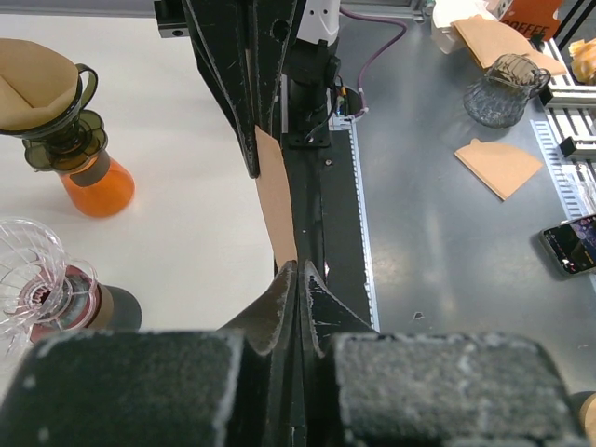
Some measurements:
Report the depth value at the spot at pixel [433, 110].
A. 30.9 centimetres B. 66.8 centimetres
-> B
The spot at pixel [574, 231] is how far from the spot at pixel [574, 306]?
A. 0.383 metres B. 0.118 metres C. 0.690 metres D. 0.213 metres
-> B
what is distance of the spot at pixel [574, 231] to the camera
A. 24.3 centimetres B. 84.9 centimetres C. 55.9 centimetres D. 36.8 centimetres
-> C
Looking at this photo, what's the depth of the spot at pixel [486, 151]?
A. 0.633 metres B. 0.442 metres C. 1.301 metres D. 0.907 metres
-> A
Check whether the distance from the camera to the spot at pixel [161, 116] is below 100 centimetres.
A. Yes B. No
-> A
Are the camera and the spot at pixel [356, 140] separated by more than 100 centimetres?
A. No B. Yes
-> A
